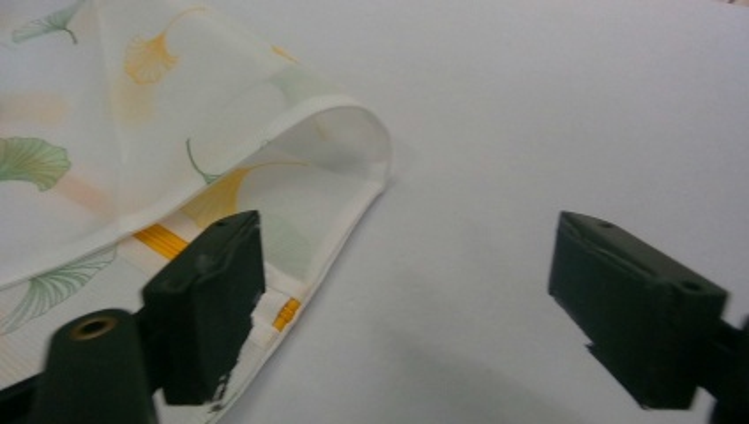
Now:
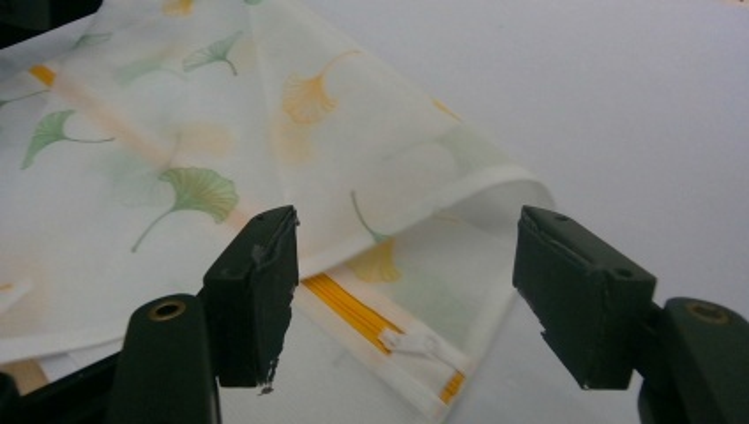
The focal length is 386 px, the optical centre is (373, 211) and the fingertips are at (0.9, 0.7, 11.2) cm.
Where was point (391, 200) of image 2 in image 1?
[222, 140]
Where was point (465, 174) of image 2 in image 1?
[292, 106]
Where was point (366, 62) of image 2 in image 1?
[209, 17]
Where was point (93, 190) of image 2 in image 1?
out of view
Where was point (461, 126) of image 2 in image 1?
[295, 65]
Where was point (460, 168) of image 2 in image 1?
[287, 102]
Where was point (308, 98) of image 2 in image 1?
[150, 57]
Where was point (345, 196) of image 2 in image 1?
[180, 146]
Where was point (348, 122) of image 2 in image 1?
[188, 76]
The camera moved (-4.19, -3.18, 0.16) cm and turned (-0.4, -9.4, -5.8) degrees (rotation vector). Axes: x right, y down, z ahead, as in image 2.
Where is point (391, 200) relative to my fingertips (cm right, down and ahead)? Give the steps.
In image 1: (222, 140)
Lens distortion: small
Without the rotation = (222, 140) rotated by (0.4, 9.4, 5.8) degrees = (299, 129)
Shift in x = 299 - 391 = -92 px
Pixels from centre = 299 - 373 = -74 px
Depth = (focal length * move right - pixels from centre * move ahead) / shift = (386 * (-4.19) - (-74) * 0.16) / (-92) = (-1617.34 - (-11.84)) / (-92) = -1605.5 / (-92) = 17.5 cm
Right of the camera = (x - centre x) * depth / focal length = (391 - 373) * 17.5 / 386 = 0.8 cm
Down from the camera = (y - centre y) * depth / focal length = (200 - 211) * 17.5 / 386 = -0.5 cm
From the fingertips = (right, down, depth) - fingertips = (0.8, -0.5, 17.5) - (0.9, 0.7, 11.2) = (-0.1, -1.2, 6.3) cm
Between the fingers? no
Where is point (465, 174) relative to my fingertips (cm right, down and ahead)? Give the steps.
In image 1: (292, 106)
Lens distortion: small
Without the rotation = (292, 106) rotated by (0.4, 9.4, 5.8) degrees = (367, 101)
Shift in x = 367 - 465 = -98 px
Pixels from centre = 367 - 373 = -6 px
Depth = (focal length * move right - pixels from centre * move ahead) / shift = (386 * (-4.19) - (-6) * 0.16) / (-98) = (-1617.34 - (-0.96)) / (-98) = -1616.38 / (-98) = 16.5 cm
Right of the camera = (x - centre x) * depth / focal length = (465 - 373) * 16.5 / 386 = 3.9 cm
Down from the camera = (y - centre y) * depth / focal length = (174 - 211) * 16.5 / 386 = -1.6 cm
From the fingertips = (right, down, depth) - fingertips = (3.9, -1.6, 16.5) - (0.9, 0.7, 11.2) = (3.0, -2.3, 5.3) cm
Between the fingers? no
